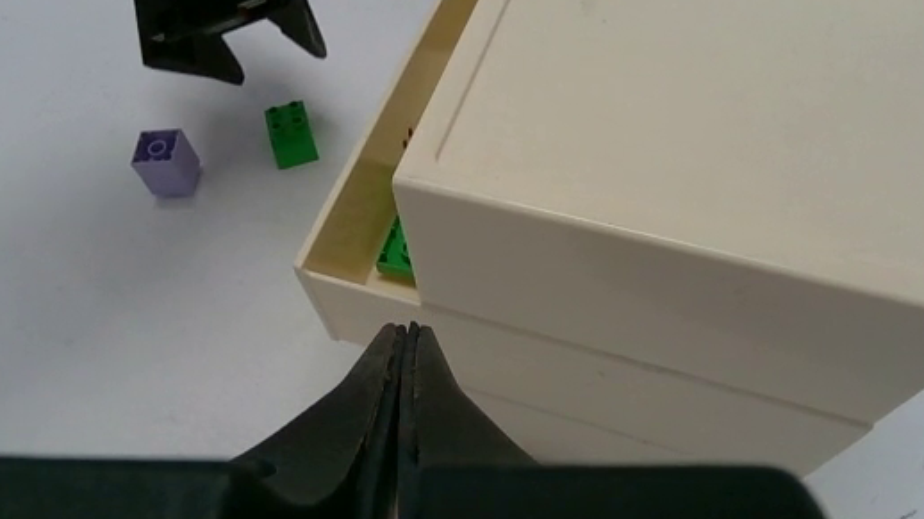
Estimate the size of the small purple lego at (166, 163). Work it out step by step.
Real size ≈ 4.9 cm
Edge pixels: (166, 131), (166, 197)
Apparent size = 197 - 131 = 66 px
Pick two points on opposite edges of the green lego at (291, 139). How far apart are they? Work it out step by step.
Real size ≈ 4.8 cm
Edge pixels: (282, 106), (299, 165)
Apparent size = √((299 - 282)² + (165 - 106)²) = 61 px
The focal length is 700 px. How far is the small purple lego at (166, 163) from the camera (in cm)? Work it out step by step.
Distance from the camera = focal length × real size / apparent size = 700 × 4.9 / 66 = 52.0 cm
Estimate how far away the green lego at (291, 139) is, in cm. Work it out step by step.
Distance from the camera = focal length × real size / apparent size = 700 × 4.8 / 61 = 55.1 cm
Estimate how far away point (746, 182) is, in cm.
20.4
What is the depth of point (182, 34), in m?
0.421
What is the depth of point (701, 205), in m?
0.201
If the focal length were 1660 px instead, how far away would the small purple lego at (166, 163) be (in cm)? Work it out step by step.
Distance from the camera = focal length × real size / apparent size = 1660 × 4.9 / 66 = 123.2 cm
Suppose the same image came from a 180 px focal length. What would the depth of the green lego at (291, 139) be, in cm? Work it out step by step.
Distance from the camera = focal length × real size / apparent size = 180 × 4.8 / 61 = 14.2 cm
